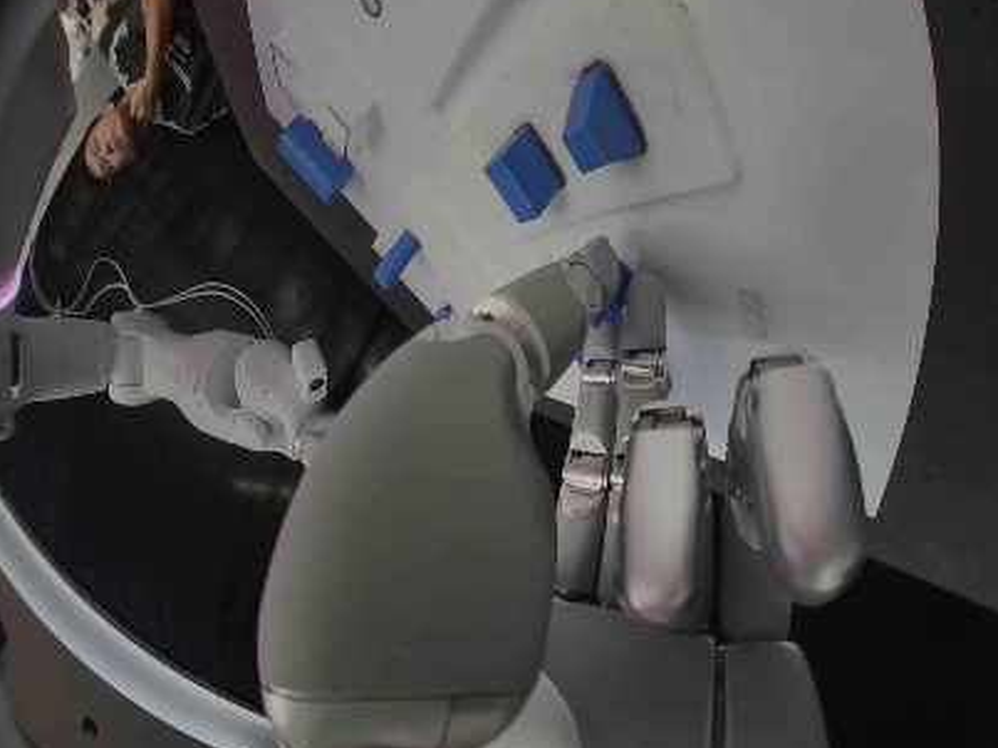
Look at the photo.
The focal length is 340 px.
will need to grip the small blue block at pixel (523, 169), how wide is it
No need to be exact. 20 millimeters
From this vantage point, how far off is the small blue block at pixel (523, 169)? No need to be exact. 97 millimeters
